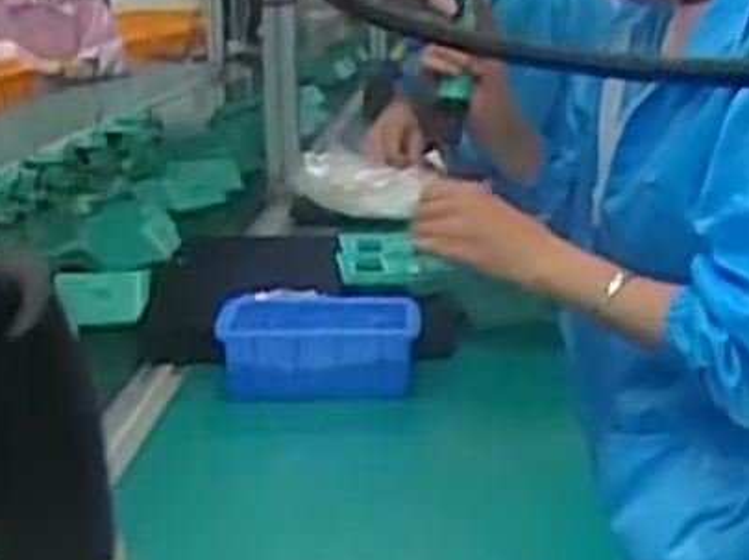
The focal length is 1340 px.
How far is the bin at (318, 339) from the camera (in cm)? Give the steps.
Endpoints: (214, 329), (421, 329)
True size ≈ 15.9 cm
Size in the image = 421 - 214 = 207 px
Distance = focal length · true size / size in the image = 1340 · 15.9 / 207 = 102.9 cm
